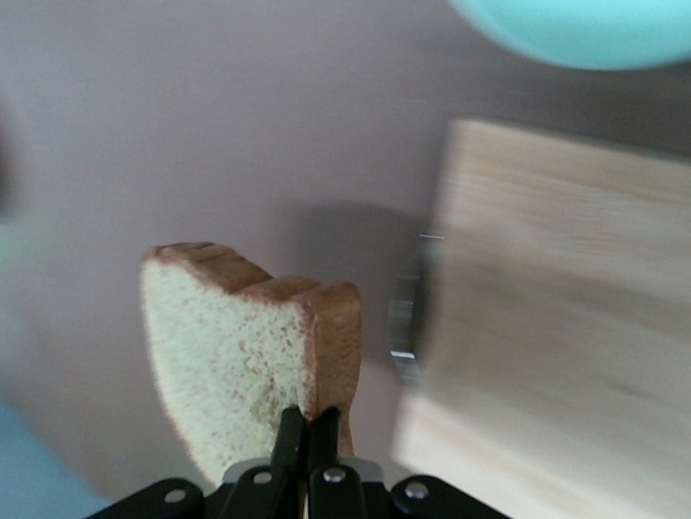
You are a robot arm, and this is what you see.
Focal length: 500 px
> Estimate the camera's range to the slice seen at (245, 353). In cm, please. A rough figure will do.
17 centimetres
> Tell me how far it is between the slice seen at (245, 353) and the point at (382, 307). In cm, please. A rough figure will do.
16 centimetres
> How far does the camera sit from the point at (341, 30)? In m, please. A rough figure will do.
0.27 metres
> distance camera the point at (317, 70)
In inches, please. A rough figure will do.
11 inches
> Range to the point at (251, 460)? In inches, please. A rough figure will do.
5 inches
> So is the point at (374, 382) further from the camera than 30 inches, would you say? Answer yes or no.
no
